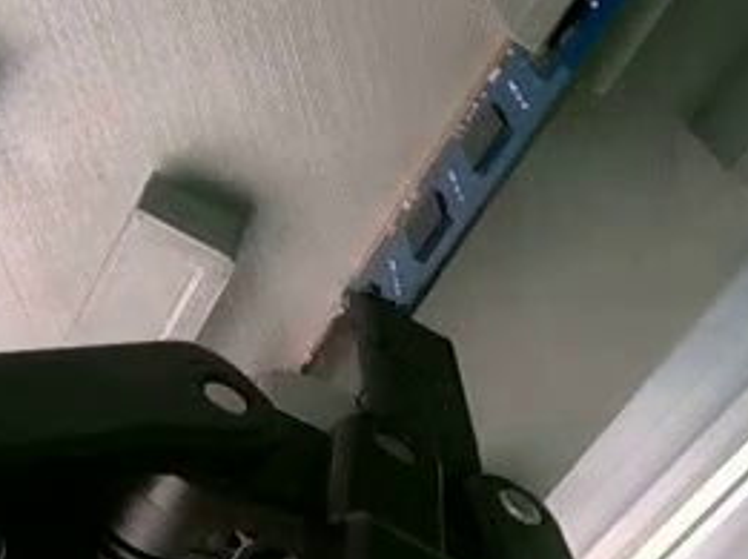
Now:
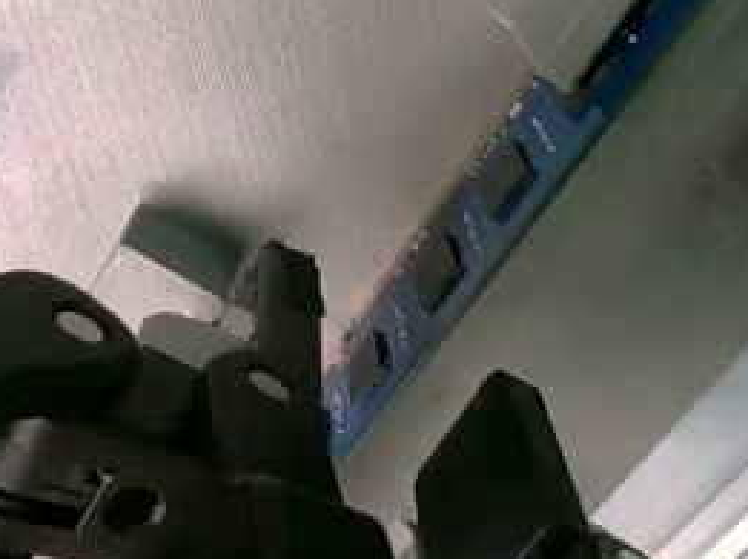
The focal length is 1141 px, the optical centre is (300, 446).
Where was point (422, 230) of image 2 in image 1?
[413, 190]
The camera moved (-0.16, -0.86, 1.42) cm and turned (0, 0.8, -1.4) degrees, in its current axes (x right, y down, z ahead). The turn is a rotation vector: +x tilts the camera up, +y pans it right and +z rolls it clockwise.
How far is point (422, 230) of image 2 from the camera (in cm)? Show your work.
Same point in image 1: (413, 190)
Lens distortion: small
With the camera's turn undone = (413, 190) rotated by (0, -0.8, 1.4) degrees = (403, 193)
Parallax in y = 193 - 230 = -37 px
Pixels from centre = 193 - 446 = -253 px
Depth = (focal length · move down - pixels from centre · move ahead) / parallax = (1141 · (-0.86) - (-253) · 1.42) / (-37) = (-981.26 - (-359.26)) / (-37) = -622 / (-37) = 16.8 cm
